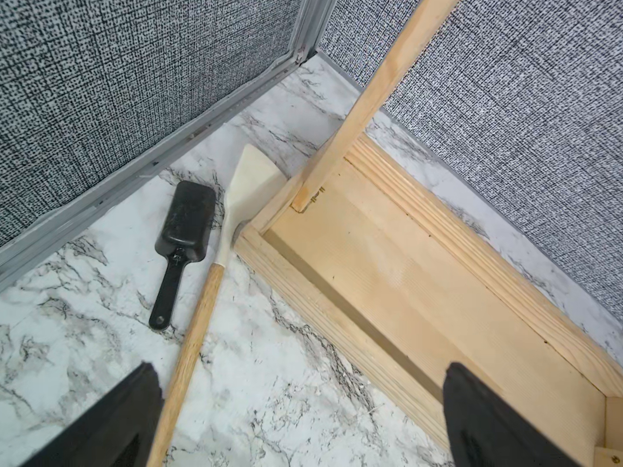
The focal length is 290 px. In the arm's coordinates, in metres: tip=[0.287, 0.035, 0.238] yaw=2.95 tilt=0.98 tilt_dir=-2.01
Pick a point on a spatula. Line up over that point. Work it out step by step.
Spatula: at (258, 180)
Spot straight below the gripper: (216, 371)
Error right in the picture: about 0.026 m
Error up in the picture: about 0.192 m
Picture right, in the arm's axes = (cos(yaw), sin(yaw)) = (cos(2.95), sin(2.95)) = (-0.982, 0.190)
Picture up, in the arm's axes = (-sin(yaw), cos(yaw)) = (-0.190, -0.982)
Move = error right * picture right + error up * picture up = 0.026 * (-0.982, 0.190) + 0.192 * (-0.190, -0.982) = (-0.062, -0.184) m
Goal = tip + move = (0.287, 0.035) + (-0.062, -0.184) = (0.225, -0.149) m
Length of the move = sqrt((-0.062)^2 + (-0.184)^2) = 0.194 m
Lined up before moving (within 0.02 m)? 0.194 >= 0.02, so no
